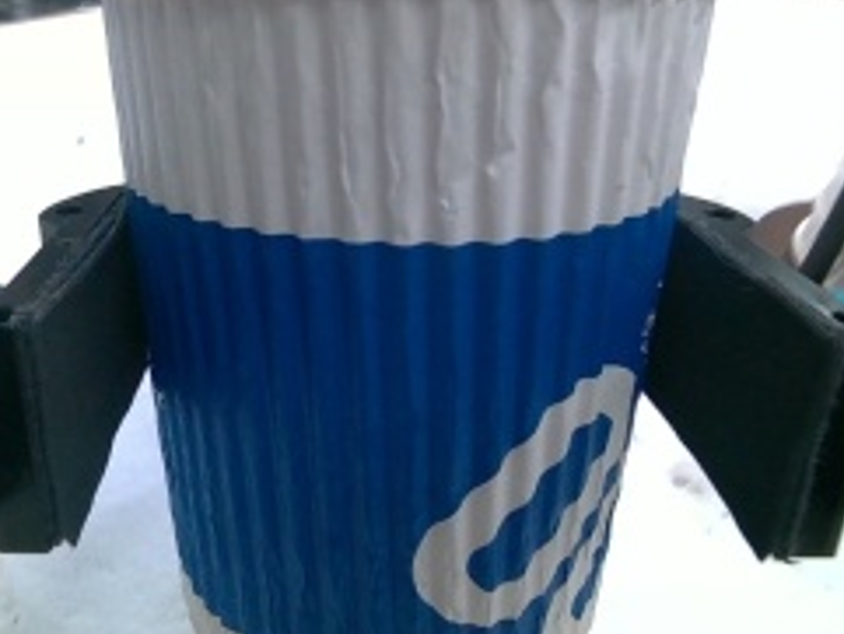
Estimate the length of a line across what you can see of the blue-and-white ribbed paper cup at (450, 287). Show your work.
Actual size ≈ 5.6 cm
Edge pixels: (141, 287), (660, 287)
Size in the image = 660 - 141 = 519 px
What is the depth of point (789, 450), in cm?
7.0
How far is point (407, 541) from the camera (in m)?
0.075
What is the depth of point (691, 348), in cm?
8.6
